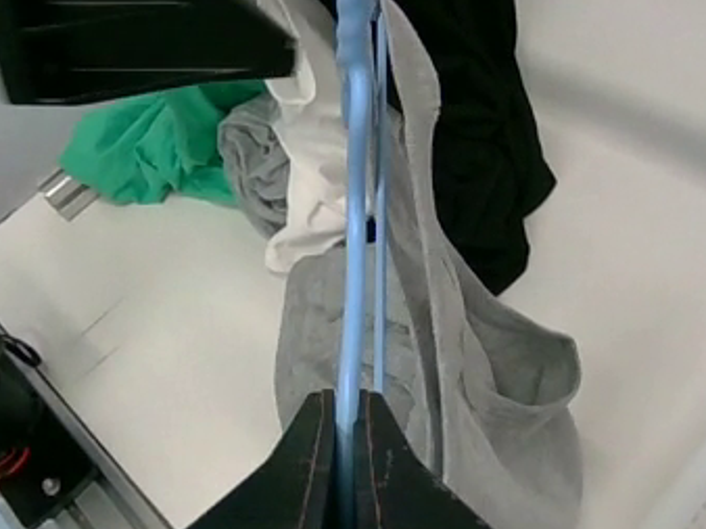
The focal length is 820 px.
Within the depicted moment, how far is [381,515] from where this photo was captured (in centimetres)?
8.7

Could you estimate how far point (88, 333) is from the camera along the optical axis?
0.727 metres

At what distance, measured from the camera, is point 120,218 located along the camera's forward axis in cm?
81.1

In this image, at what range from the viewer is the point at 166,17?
9.63 inches

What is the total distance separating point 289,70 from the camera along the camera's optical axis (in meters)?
0.262

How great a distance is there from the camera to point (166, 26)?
246 mm

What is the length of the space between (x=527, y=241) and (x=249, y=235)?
253mm

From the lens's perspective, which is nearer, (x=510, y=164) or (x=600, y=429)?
(x=600, y=429)

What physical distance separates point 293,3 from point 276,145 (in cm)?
14.8

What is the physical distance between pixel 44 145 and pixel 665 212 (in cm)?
65.2

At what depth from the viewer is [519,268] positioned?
2.095 feet

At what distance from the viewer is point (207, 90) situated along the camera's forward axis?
706 mm

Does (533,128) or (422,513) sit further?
(533,128)

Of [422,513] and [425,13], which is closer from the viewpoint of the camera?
[422,513]

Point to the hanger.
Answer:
[354,118]

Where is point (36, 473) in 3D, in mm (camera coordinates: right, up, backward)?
(-250, -165, -631)

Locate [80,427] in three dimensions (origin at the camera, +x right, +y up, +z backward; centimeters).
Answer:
(-22.4, -13.4, -66.0)

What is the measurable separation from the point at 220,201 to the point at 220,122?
0.080 meters
